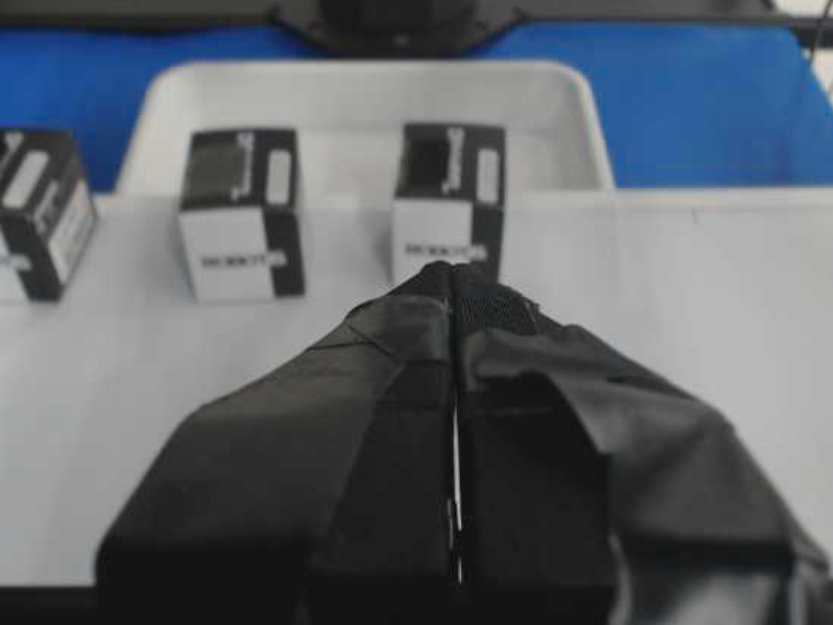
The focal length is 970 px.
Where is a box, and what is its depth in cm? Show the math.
Pixel: (49, 216)
Edges: (47, 131), (47, 301)
Apparent span = 301 - 131 = 170 px
True span ≈ 7.6 cm
Depth = focal length * true span / apparent span = 970 * 7.6 / 170 = 43.4 cm
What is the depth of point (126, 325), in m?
0.423
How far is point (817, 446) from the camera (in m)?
0.391
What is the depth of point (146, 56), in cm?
71.0
